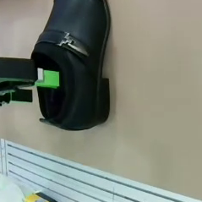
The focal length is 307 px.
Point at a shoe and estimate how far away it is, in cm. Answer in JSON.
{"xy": [72, 37], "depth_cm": 40.4}
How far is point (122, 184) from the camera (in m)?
0.67
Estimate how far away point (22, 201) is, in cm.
91.9
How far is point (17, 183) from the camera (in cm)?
97.4
